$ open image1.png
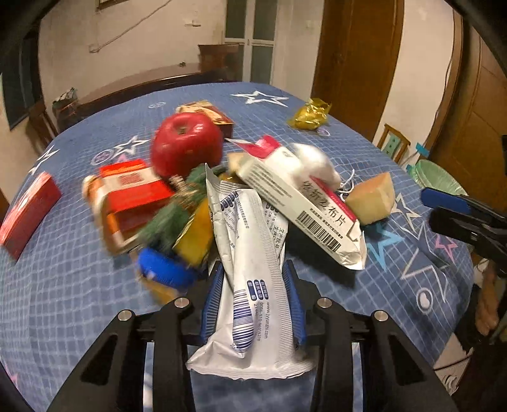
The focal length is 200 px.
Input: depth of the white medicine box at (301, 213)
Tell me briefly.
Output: 13.1 cm, roughly.
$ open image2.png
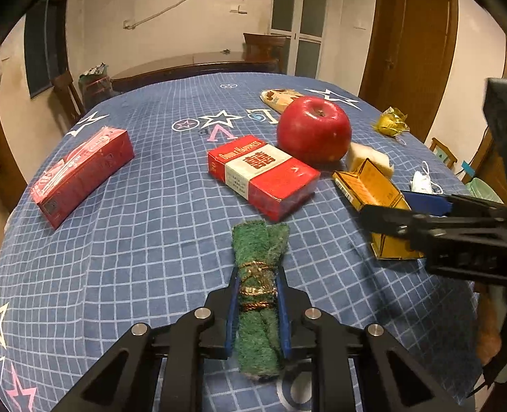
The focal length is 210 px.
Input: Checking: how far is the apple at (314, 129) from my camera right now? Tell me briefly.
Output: Estimated at 17.7 cm.
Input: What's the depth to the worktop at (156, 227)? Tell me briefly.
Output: Close to 14.9 cm.
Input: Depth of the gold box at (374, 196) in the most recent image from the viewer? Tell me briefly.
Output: Maybe 16.5 cm.
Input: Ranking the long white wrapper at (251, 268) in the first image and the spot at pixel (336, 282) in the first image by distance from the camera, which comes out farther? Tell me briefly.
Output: The spot at pixel (336, 282) in the first image is deeper.
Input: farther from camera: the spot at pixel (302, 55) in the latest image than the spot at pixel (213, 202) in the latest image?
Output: yes
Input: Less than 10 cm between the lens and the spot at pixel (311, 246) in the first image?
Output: no
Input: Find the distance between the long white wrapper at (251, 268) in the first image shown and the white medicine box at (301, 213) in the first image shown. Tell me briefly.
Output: ~6.0 cm
